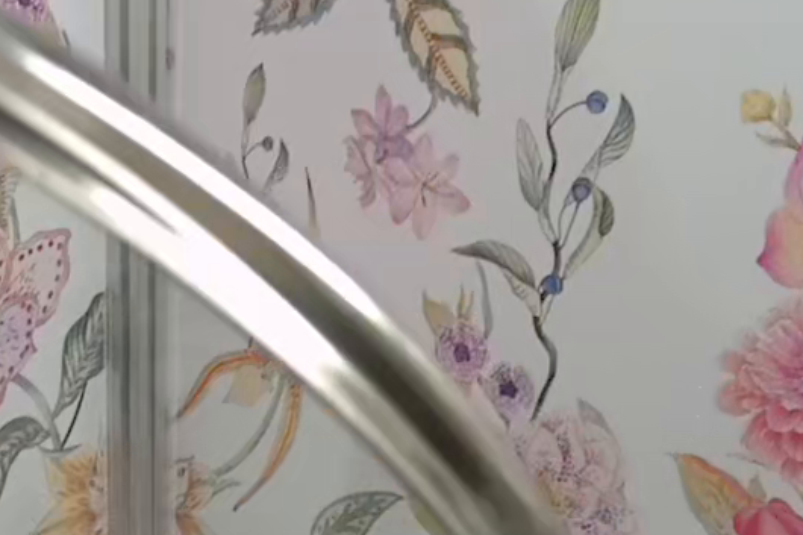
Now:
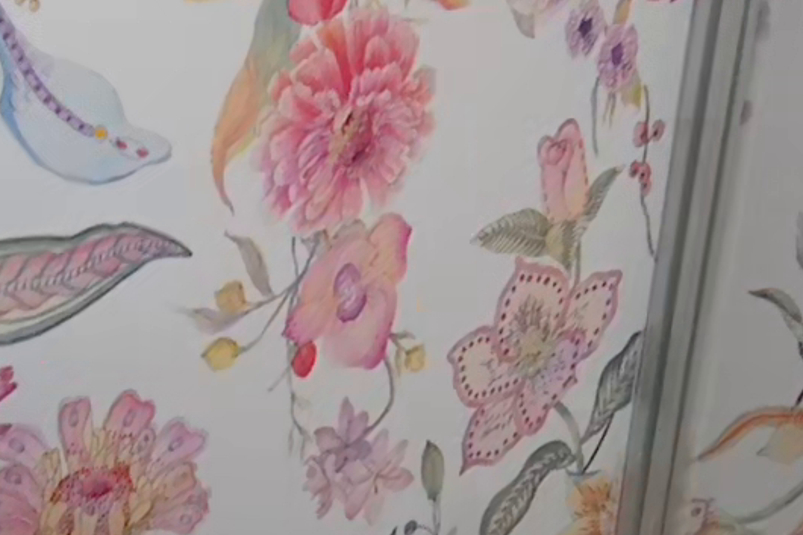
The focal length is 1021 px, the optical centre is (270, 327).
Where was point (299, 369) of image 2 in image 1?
out of view
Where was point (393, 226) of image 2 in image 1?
out of view
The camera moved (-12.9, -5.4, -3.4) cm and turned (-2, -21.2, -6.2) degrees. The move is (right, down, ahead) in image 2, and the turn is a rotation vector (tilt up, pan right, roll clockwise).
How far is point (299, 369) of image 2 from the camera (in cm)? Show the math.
In image 1: out of view, so can't triangulate
Depth by eye ≈ 63.0 cm
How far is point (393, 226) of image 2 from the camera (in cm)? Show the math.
In image 1: out of view, so can't triangulate
Depth by eye ≈ 64.0 cm
